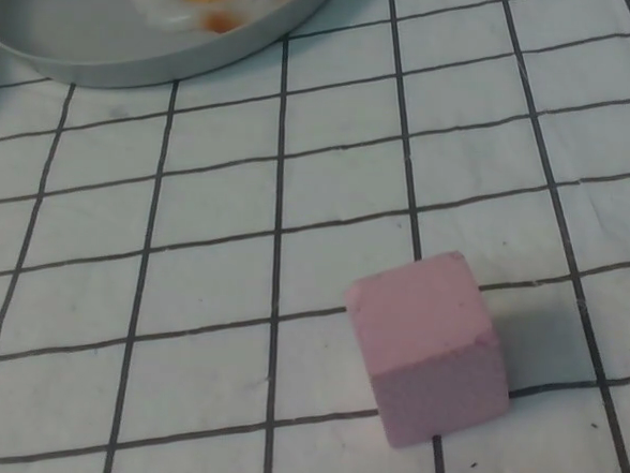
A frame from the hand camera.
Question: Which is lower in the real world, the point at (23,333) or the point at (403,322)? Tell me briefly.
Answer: Of the point at (23,333) and the point at (403,322), the point at (23,333) is lower.

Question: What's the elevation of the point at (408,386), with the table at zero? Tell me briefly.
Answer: The point at (408,386) is 2.7 cm above the table.

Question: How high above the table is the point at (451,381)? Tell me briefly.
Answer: Relative to the table, the height of the point at (451,381) is 2.4 cm.

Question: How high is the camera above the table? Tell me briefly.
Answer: The lens's height over the table is 23.2 cm.

